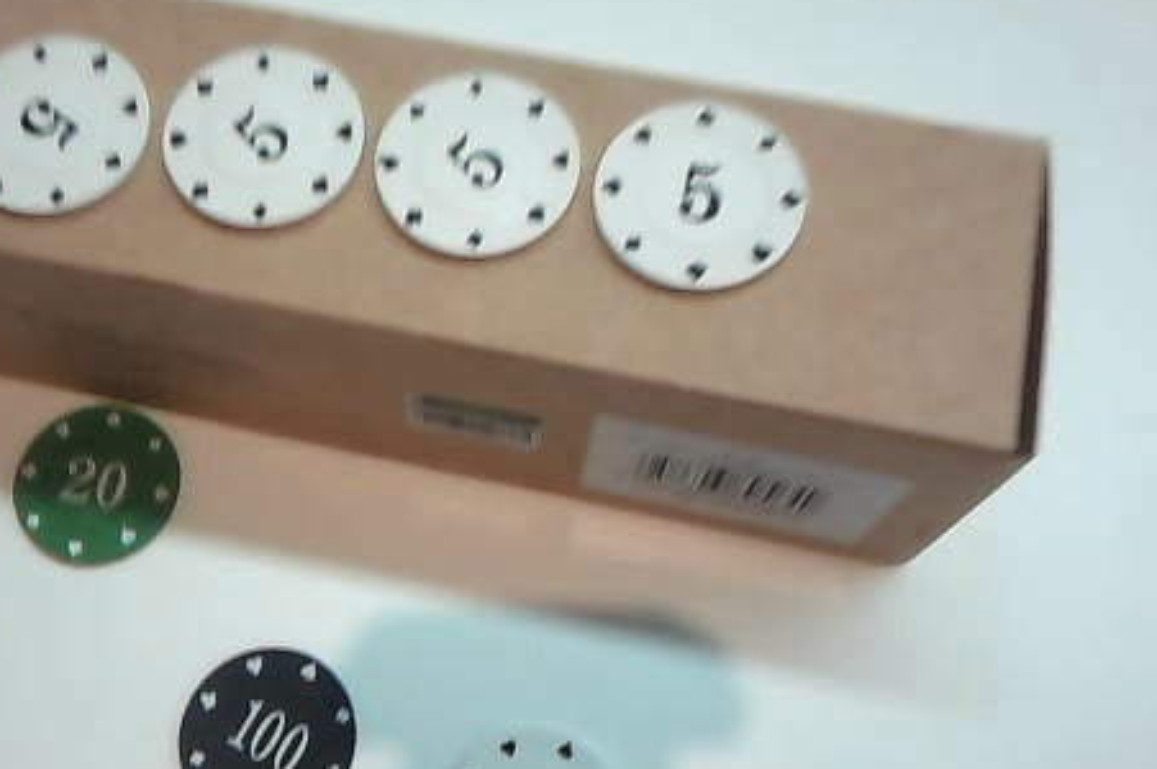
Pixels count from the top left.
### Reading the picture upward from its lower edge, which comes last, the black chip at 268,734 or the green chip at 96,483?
the green chip

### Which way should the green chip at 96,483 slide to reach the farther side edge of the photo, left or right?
right

